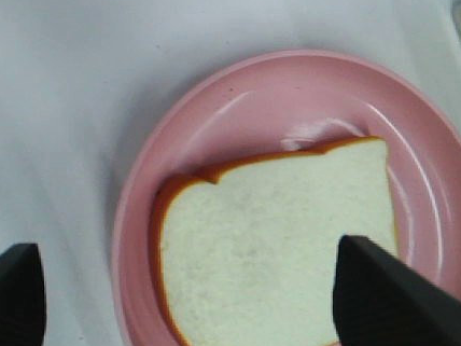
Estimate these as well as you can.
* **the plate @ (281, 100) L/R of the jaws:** Right
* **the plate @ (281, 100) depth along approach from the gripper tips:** 6.8 inches
